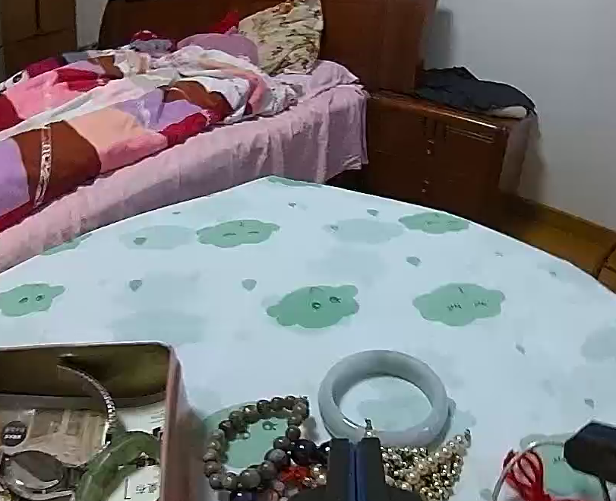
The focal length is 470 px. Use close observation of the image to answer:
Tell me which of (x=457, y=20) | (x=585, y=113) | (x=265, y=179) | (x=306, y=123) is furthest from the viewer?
(x=457, y=20)

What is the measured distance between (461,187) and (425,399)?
1.42m

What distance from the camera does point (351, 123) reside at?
1.60 metres

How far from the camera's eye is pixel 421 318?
1.047 ft

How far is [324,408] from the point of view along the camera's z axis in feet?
0.80

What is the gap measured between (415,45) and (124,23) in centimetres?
176.4

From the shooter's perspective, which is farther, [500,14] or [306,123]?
[500,14]

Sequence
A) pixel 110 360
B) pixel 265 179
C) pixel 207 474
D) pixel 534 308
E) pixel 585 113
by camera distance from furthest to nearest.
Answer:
pixel 585 113, pixel 265 179, pixel 534 308, pixel 110 360, pixel 207 474

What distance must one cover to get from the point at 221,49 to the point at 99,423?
159.1cm

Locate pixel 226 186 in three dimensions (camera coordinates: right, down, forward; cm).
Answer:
(-20.6, -16.5, 117.3)

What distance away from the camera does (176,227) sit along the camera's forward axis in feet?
1.38

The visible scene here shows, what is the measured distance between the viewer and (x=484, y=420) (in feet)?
0.79

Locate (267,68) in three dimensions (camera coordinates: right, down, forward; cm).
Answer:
(-15.6, -67.5, 163.8)

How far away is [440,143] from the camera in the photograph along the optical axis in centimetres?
155.3

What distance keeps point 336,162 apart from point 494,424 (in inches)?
54.87

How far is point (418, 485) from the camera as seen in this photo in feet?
0.64

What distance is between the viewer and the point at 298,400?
0.794ft

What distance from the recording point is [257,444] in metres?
0.23

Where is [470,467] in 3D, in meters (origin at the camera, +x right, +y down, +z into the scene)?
(0.085, 0.112, 0.214)

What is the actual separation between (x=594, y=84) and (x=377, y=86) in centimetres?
84.1

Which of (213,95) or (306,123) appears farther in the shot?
(306,123)

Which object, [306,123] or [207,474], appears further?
[306,123]

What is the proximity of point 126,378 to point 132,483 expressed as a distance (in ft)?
0.20
